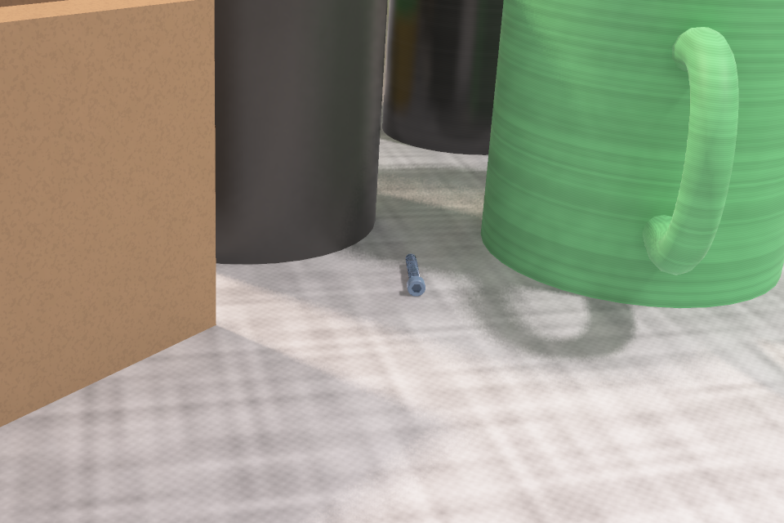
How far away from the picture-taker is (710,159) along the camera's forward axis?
212 millimetres

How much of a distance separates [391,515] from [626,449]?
5.2 centimetres

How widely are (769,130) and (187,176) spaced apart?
0.141 meters

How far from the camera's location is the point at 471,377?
0.223 m

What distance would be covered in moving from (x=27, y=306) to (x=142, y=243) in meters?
0.029

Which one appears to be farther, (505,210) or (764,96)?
(505,210)

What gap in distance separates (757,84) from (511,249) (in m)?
0.076

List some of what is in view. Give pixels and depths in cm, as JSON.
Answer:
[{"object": "mug", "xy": [626, 147], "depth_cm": 25.1}]

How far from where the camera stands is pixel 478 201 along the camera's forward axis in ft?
1.099

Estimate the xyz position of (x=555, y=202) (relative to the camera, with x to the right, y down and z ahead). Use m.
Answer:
(0.042, -0.015, 0.265)

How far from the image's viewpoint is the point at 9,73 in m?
0.175

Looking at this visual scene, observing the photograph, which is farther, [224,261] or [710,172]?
[224,261]

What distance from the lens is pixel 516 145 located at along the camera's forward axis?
27.3cm

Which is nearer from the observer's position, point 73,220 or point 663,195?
point 73,220

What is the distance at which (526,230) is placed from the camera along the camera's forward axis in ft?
0.901

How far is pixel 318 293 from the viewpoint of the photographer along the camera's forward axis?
0.851 feet

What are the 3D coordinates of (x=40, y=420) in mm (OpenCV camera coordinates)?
(-68, 31, 197)

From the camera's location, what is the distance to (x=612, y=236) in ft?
0.852
